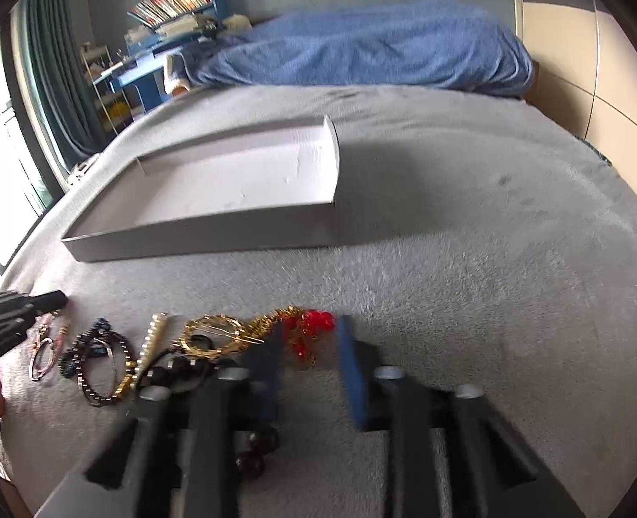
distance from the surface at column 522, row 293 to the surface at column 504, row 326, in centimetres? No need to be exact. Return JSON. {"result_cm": 3}
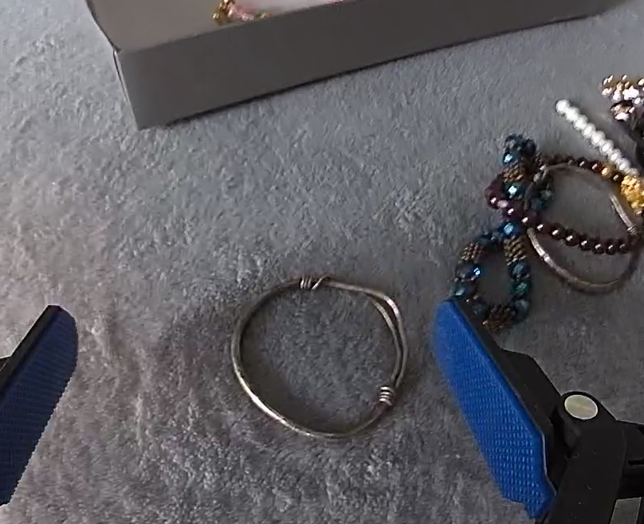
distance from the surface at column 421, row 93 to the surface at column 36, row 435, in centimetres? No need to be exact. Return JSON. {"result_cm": 18}
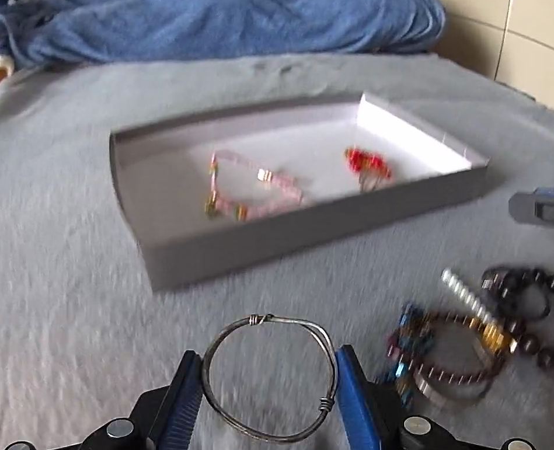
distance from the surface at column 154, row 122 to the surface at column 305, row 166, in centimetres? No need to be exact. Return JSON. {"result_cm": 15}
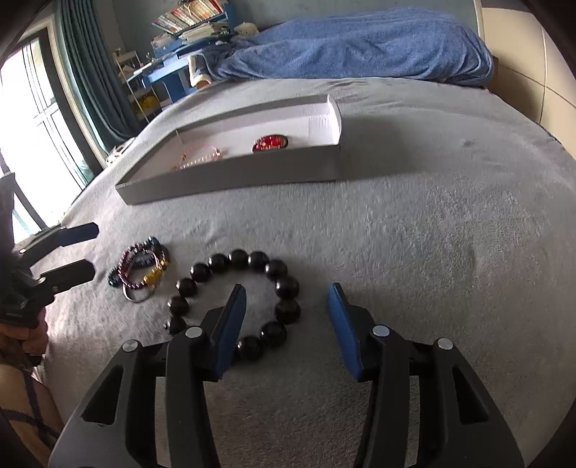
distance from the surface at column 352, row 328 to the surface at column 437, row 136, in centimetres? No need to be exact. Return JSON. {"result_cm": 30}
